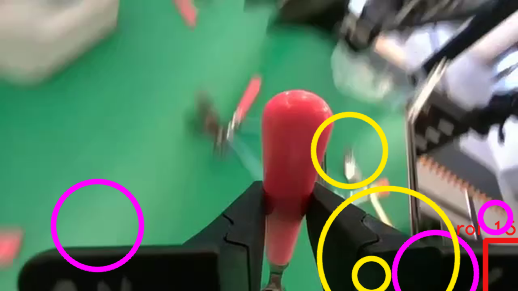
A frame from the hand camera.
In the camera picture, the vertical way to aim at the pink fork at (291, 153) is up.
